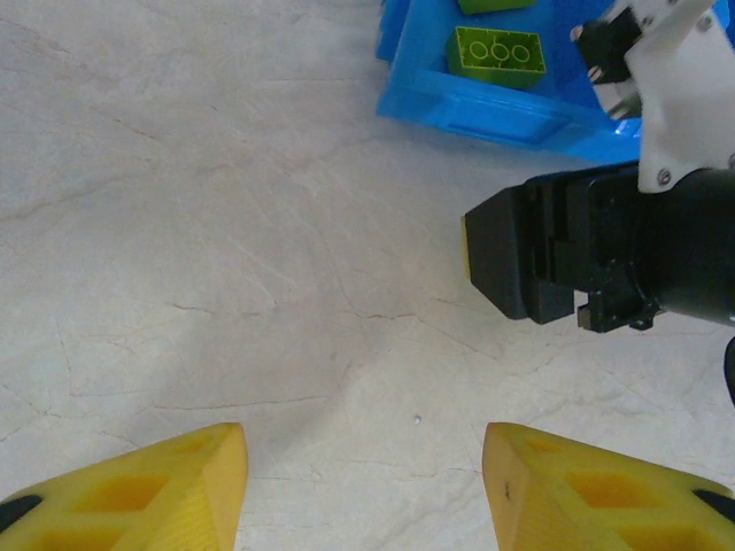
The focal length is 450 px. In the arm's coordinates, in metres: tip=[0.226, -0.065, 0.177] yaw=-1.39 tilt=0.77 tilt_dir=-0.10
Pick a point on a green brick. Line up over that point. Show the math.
Green brick: pixel (503, 57)
Spot straight below the gripper: (286, 422)
Error right in the picture ≈ 0.135 m
Error up in the picture ≈ 0.237 m
Picture right, in the arm's axes = (cos(yaw), sin(yaw)) = (cos(-1.39), sin(-1.39)) = (0.180, -0.984)
Picture up, in the arm's axes = (-sin(yaw), cos(yaw)) = (0.984, 0.180)
Move = error right × picture right + error up × picture up = 0.135 × (0.180, -0.984) + 0.237 × (0.984, 0.180) = (0.258, -0.090) m
New position = tip + move = (0.226, -0.065) + (0.258, -0.090) = (0.484, -0.155) m
Length of the move = √(0.258² + (-0.090)²) = 0.273 m
Already lined up (within 0.02 m)? 0.273 ≥ 0.02, so no
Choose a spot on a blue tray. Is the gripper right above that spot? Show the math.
Blue tray: pixel (557, 115)
Spot straight below the gripper: (286, 422)
Error right in the picture ≈ 0.145 m
Error up in the picture ≈ 0.172 m
Picture right, in the arm's axes = (cos(yaw), sin(yaw)) = (cos(-1.39), sin(-1.39)) = (0.180, -0.984)
Picture up, in the arm's axes = (-sin(yaw), cos(yaw)) = (0.984, 0.180)
Move = error right × picture right + error up × picture up = 0.145 × (0.180, -0.984) + 0.172 × (0.984, 0.180) = (0.195, -0.112) m
New position = tip + move = (0.226, -0.065) + (0.195, -0.112) = (0.421, -0.177) m
Length of the move = √(0.195² + (-0.112)²) = 0.225 m
Lined up (within 0.02 m)? 0.225 ≥ 0.02, so no
